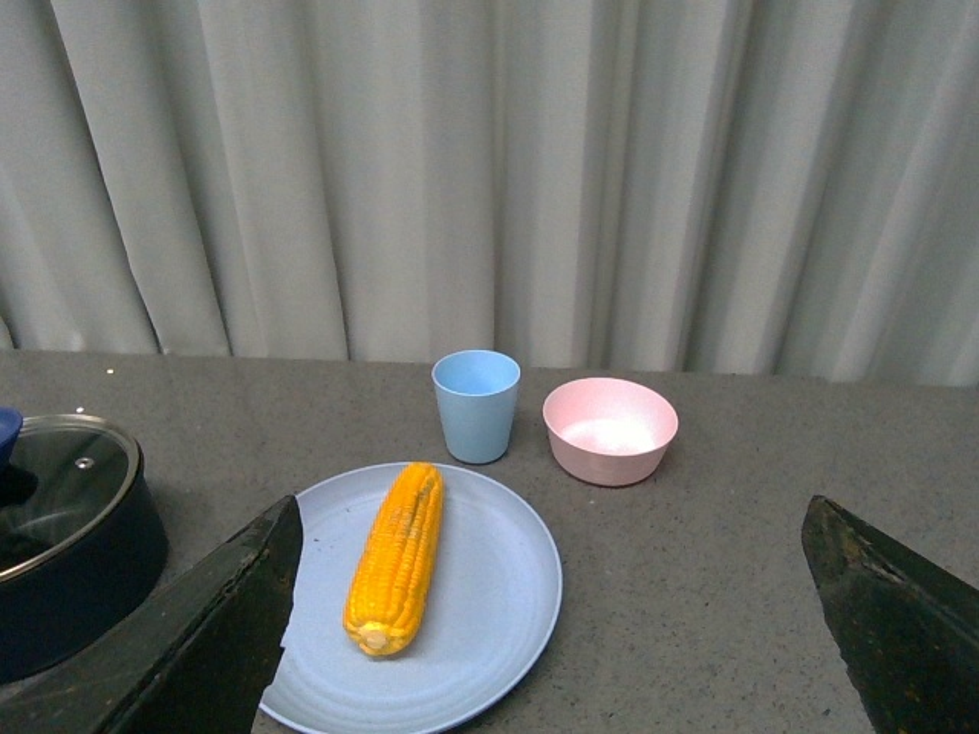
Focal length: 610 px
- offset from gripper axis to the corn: 7.1 cm left, 23.1 cm down
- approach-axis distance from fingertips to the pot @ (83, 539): 18.9 cm
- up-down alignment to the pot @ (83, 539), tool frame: 19.9 cm down
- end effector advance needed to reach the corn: 18.1 cm
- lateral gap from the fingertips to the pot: 25.4 cm left
